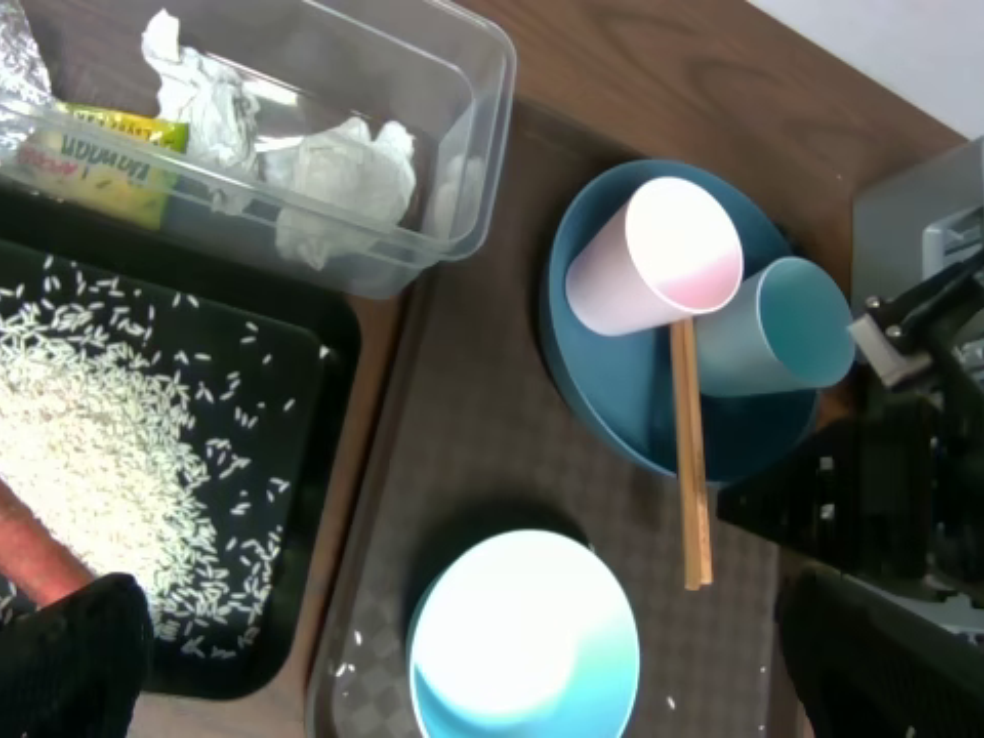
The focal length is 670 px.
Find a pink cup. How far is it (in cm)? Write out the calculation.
Pixel: (657, 267)
Edge pixels: (597, 331), (720, 208)
Size in the image = sqrt((720 - 597)^2 + (331 - 208)^2) = 174 px
Real size ≈ 9.6 cm
Distance = focal length * real size / size in the image = 670 * 9.6 / 174 = 37.0 cm
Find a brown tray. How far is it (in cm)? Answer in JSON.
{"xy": [488, 464], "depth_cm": 37.7}
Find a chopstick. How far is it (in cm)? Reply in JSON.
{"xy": [698, 575], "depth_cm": 32.8}
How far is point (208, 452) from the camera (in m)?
0.324
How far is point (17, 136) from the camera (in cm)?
25.5
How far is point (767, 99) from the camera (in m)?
0.546
